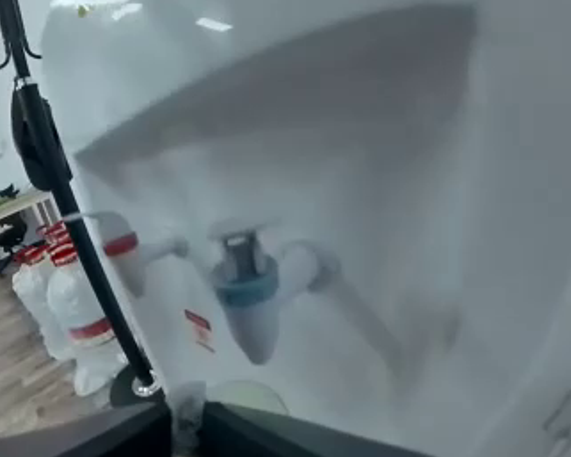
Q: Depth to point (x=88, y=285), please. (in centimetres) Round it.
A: Roughly 73 centimetres
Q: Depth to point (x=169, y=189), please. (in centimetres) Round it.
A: Roughly 17 centimetres
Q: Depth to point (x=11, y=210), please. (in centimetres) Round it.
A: Roughly 110 centimetres
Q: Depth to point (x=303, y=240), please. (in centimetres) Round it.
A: Roughly 13 centimetres
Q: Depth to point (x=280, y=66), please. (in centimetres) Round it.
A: Roughly 9 centimetres
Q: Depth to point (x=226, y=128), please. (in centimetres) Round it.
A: Roughly 13 centimetres
